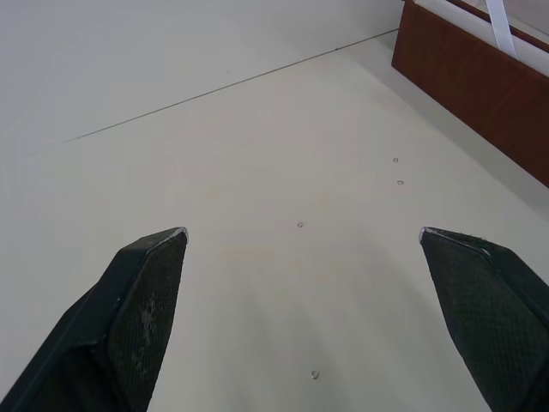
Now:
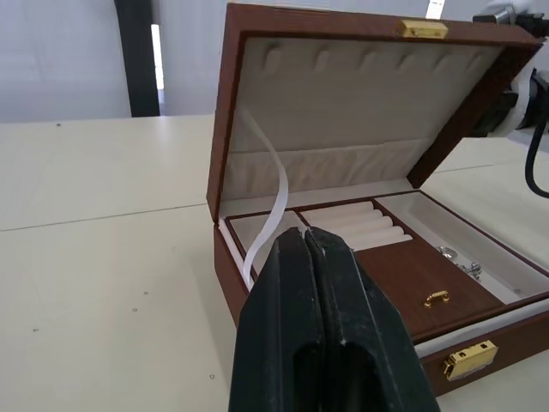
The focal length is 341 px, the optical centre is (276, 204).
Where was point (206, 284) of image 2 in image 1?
[388, 82]
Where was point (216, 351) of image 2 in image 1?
[437, 137]
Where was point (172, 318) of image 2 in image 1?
[372, 117]
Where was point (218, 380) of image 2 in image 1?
[454, 160]
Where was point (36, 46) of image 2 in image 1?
out of view
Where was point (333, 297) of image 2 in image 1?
on the gripper
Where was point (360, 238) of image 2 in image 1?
out of view
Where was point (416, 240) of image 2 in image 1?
out of view
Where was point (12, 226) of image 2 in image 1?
[142, 64]
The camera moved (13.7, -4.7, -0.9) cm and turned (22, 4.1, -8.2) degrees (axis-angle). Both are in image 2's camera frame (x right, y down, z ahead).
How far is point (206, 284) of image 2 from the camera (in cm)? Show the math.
In image 1: (388, 82)
Lens distortion: small
Corrected for the turn = (388, 82) rotated by (-22, -4.1, 8.2) degrees = (363, 233)
Disparity in x = 363 - 206 = 157 px
Pixels from centre = 363 - 276 = 87 px
Depth = (focal length · move right - pixels from centre · move ahead) / disparity = (341 · 13.7 - 87 · (-0.9)) / 157 = (4671.7 - (-78.3)) / 157 = 4750 / 157 = 30.3 cm
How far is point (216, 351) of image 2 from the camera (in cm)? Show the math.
In image 1: (437, 137)
Lens distortion: small
Corrected for the turn = (437, 137) rotated by (-22, -4.1, 8.2) degrees = (408, 291)
Disparity in x = 408 - 216 = 192 px
Pixels from centre = 408 - 276 = 132 px
Depth = (focal length · move right - pixels from centre · move ahead) / disparity = (341 · 13.7 - 132 · (-0.9)) / 192 = (4671.7 - (-118.8)) / 192 = 4790.5 / 192 = 25.0 cm
